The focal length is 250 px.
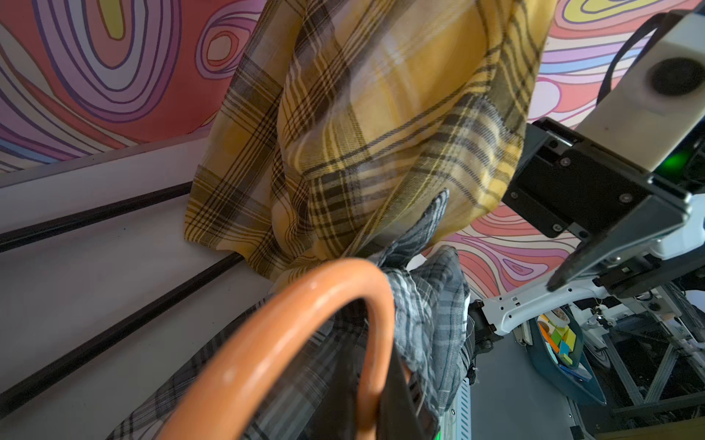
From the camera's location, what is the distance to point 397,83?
5.51 inches

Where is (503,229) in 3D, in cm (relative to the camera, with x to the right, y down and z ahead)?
(45.0, 3.6, 74.0)

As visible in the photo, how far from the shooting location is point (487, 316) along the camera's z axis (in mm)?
493

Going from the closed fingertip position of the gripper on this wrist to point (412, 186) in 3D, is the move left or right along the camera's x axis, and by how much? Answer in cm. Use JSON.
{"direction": "right", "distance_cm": 3.0}

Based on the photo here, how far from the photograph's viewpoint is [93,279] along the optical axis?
32.1 centimetres

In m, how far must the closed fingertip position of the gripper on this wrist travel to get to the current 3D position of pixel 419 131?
0.113

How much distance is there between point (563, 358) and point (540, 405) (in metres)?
0.173

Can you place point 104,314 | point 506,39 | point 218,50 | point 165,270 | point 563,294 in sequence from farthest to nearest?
1. point 218,50
2. point 563,294
3. point 165,270
4. point 104,314
5. point 506,39

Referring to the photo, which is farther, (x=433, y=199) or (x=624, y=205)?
(x=624, y=205)

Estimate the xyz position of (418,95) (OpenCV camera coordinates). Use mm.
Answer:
(36, -64, 138)

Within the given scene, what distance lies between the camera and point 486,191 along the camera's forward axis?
136 mm

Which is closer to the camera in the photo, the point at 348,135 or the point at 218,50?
the point at 348,135

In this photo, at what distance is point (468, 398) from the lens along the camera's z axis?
0.536 m

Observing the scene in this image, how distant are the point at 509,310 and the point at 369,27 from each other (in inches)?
20.08

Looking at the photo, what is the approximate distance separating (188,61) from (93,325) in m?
0.453

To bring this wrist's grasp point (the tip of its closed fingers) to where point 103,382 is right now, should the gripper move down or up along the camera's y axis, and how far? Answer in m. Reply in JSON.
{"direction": "down", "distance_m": 0.123}

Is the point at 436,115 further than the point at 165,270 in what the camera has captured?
No

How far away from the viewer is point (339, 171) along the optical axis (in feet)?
0.512

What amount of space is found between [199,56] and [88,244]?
38.1 cm

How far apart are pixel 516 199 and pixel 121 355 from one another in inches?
18.19

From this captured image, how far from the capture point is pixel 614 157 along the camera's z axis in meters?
0.172

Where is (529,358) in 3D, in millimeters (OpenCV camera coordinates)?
(548, 415, 767)

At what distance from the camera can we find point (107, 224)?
36.6 centimetres

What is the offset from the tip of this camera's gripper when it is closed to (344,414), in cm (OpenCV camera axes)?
(-0.2, -0.3, -3.2)

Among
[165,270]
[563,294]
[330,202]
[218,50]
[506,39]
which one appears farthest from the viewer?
[218,50]

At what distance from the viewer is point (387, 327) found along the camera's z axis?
0.221 feet

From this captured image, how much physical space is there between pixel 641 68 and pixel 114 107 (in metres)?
0.652
